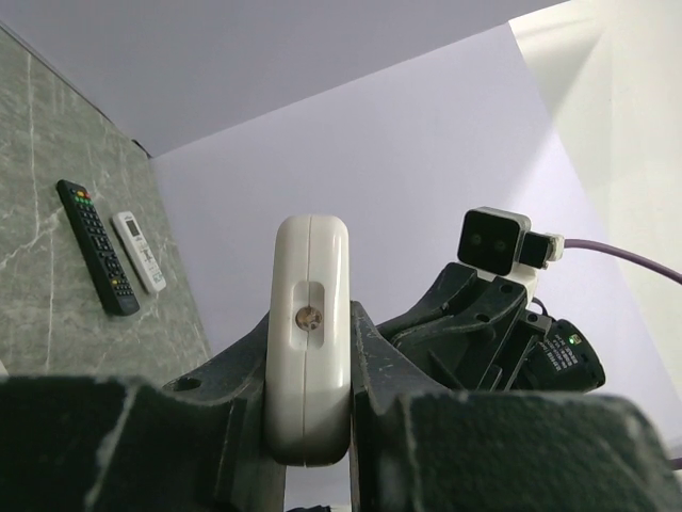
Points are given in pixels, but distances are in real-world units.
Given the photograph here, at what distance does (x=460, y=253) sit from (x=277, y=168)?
69.2 cm

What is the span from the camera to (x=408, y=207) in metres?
0.905

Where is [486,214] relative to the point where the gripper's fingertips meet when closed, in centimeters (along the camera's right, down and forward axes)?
(10.8, -4.8, 14.0)

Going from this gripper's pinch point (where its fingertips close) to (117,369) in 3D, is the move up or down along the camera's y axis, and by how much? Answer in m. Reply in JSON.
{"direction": "down", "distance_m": 0.115}

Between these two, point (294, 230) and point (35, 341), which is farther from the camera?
point (35, 341)

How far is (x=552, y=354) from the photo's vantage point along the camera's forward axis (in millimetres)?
303

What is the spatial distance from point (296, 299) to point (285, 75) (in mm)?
877

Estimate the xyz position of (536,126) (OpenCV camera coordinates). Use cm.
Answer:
(44.6, -29.9, 93.8)

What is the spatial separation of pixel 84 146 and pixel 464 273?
2.032 feet

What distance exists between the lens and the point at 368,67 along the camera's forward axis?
3.059ft

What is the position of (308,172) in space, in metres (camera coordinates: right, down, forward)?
(-0.069, -0.191, 0.924)

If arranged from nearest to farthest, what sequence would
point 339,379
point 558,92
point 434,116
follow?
1. point 339,379
2. point 434,116
3. point 558,92

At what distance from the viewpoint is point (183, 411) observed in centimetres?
3.3

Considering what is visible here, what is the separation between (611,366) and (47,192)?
1.040m

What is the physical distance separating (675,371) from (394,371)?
1.124 meters

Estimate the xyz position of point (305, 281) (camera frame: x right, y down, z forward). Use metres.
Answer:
(-0.007, 0.005, 0.085)

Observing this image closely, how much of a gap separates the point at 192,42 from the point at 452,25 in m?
0.554

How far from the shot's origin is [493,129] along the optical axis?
0.934 meters

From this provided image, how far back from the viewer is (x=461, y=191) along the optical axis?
911 millimetres

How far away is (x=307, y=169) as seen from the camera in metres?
0.926

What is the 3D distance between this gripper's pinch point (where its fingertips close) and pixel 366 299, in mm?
724

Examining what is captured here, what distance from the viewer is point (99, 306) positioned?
1.664 ft

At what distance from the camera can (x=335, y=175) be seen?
92.1 centimetres

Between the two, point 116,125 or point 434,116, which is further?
point 434,116

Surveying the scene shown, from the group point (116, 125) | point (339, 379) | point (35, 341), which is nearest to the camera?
point (339, 379)

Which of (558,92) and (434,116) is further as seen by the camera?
(558,92)

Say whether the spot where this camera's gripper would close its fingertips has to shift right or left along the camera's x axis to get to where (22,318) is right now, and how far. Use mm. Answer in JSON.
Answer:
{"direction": "left", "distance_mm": 287}
